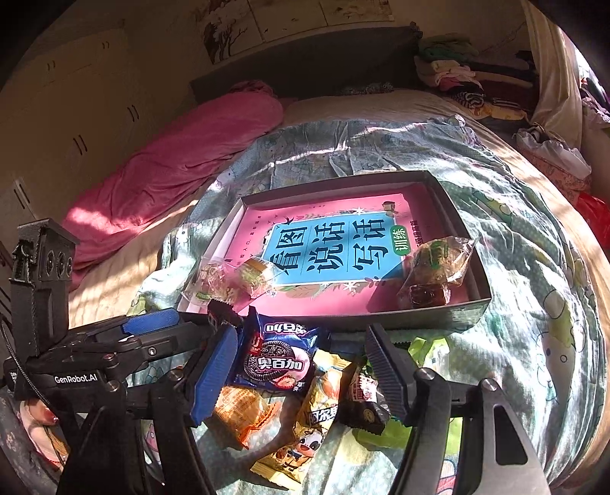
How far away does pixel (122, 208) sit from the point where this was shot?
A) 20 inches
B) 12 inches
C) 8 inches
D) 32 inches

A)

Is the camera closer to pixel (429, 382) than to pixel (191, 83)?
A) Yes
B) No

A)

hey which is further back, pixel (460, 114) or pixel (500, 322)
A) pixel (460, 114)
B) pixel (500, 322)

A)

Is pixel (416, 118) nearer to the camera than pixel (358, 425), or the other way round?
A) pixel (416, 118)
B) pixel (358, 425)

B)

